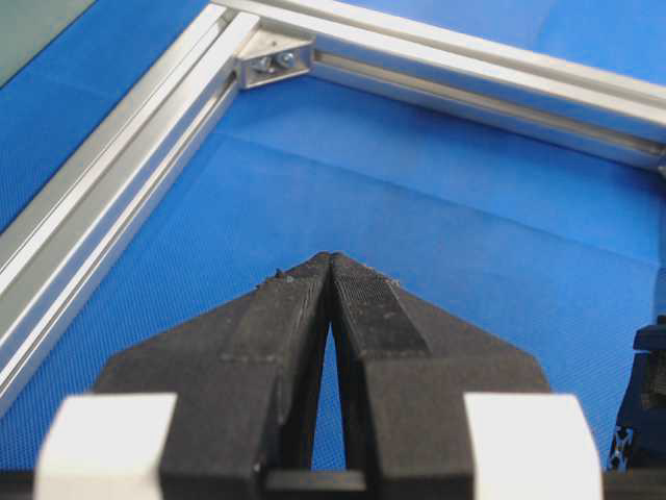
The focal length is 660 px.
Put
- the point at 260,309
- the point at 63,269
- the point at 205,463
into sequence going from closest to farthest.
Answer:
1. the point at 205,463
2. the point at 260,309
3. the point at 63,269

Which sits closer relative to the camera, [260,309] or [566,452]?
[566,452]

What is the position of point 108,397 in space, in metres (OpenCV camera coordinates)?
(-0.022, 0.016, 0.070)

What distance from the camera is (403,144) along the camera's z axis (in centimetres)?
32.1

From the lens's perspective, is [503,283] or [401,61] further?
[401,61]

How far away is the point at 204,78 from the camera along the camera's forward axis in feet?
1.037

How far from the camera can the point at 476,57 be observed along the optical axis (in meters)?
0.320

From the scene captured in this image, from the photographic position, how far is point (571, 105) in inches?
11.78

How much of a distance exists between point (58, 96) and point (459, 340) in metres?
0.304

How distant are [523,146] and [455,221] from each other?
0.209 feet

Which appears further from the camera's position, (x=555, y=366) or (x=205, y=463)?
(x=555, y=366)

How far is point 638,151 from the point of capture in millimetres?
305

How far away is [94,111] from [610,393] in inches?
10.39

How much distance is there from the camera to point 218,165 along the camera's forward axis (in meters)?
0.309

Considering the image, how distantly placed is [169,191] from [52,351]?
0.088 meters

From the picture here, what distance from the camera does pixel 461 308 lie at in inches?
10.36

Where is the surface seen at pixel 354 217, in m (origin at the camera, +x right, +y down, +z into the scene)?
(0.014, -0.012, 0.291)

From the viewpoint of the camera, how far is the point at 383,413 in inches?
2.66

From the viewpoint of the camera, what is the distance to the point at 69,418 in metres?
0.066

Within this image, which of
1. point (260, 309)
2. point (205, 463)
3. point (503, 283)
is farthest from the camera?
point (503, 283)

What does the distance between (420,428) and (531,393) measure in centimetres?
1.3

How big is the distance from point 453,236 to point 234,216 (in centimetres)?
9.5

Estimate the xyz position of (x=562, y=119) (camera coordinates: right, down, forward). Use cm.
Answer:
(11.5, -6.0, 31.5)
